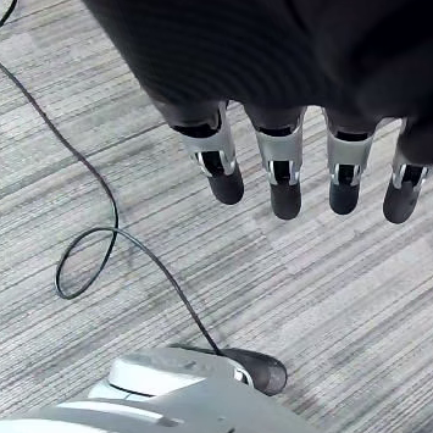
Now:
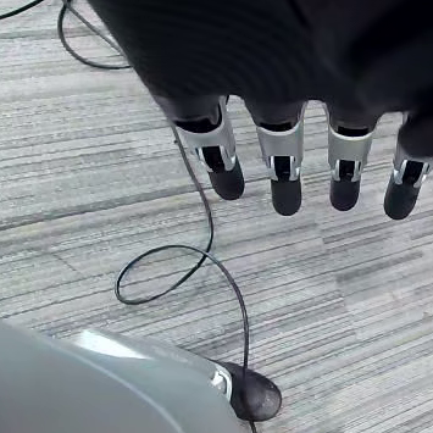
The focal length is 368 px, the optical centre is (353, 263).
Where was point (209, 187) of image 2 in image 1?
[92, 154]
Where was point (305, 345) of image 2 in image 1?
[236, 291]
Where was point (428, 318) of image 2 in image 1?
[360, 236]
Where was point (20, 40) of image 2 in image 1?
out of view
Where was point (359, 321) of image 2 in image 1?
[287, 255]
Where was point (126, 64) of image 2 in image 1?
out of view
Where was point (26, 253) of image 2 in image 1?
out of view
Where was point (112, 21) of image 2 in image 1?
on the gripper
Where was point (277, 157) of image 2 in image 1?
on the gripper
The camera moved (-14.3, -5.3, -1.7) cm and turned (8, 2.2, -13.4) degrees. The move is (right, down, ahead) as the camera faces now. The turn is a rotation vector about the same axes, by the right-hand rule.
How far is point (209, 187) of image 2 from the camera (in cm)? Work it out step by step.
Match in image 1: (92, 154)
Lens distortion: small
Without the rotation = (92, 154) rotated by (-8, -2.2, 13.4) degrees = (108, 148)
Disparity in x = 108 − 209 = -101 px
Pixels from centre = 108 − 353 = -245 px
Depth = (focal length × move right − pixels from centre × move ahead) ÷ disparity = (368 × (-14.3) − (-245) × (-1.7)) ÷ (-101) = (-5262.4 − 416.5) ÷ (-101) = -5678.9 ÷ (-101) = 56.2 cm
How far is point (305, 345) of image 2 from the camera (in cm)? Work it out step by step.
Match in image 1: (236, 291)
Lens distortion: small
Without the rotation = (236, 291) rotated by (-8, -2.2, 13.4) degrees = (209, 313)
Disparity in x = 209 − 305 = -96 px
Pixels from centre = 209 − 353 = -144 px
Depth = (focal length × move right − pixels from centre × move ahead) ÷ disparity = (368 × (-14.3) − (-144) × (-1.7)) ÷ (-96) = (-5262.4 − 244.8) ÷ (-96) = -5507.2 ÷ (-96) = 57.4 cm
